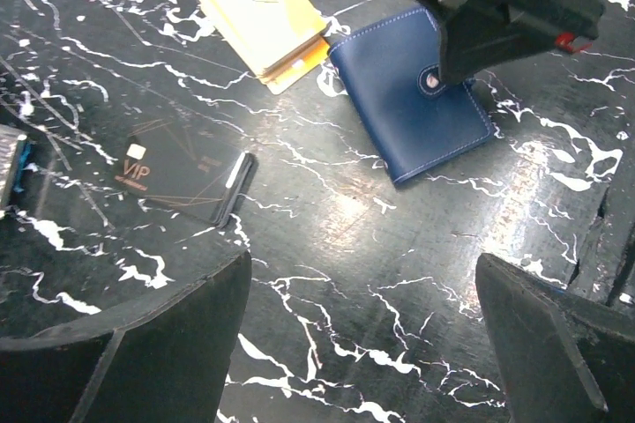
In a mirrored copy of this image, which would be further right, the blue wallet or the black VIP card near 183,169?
the black VIP card
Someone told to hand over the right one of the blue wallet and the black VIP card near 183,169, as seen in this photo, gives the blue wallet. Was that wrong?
no
